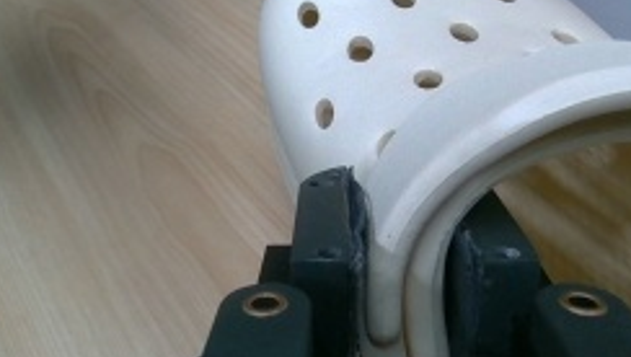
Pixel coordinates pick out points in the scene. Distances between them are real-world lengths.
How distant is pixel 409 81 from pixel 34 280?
21.9 centimetres

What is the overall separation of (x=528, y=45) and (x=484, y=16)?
0.016m

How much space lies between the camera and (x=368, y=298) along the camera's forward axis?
0.086 metres

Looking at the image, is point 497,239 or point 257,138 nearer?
point 497,239

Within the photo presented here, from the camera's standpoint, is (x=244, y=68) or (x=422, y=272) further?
(x=244, y=68)

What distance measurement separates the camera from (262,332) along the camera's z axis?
6.6 cm

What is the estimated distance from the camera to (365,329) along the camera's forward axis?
0.286 feet

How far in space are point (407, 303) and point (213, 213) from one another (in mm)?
172

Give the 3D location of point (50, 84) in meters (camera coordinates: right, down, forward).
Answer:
(-0.157, -0.056, 0.342)

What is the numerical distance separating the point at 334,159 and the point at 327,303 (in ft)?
0.160

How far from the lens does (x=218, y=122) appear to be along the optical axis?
0.901ft

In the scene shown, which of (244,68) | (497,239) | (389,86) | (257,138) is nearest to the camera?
(497,239)

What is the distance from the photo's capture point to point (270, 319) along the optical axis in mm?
69

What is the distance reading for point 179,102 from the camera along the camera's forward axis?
293 millimetres

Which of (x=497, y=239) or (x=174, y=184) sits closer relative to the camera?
(x=497, y=239)

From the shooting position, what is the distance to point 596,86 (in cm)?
7.8

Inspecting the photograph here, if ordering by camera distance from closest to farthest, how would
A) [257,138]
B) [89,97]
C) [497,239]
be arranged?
[497,239], [257,138], [89,97]

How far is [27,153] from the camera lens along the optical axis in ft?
1.039

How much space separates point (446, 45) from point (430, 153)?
5.9 centimetres

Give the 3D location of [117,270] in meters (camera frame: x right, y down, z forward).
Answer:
(-0.086, 0.040, 0.250)

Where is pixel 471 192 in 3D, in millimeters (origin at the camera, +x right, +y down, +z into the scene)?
(24, 2, 84)

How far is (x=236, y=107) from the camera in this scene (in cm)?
27.6

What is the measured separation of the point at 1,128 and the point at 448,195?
328mm
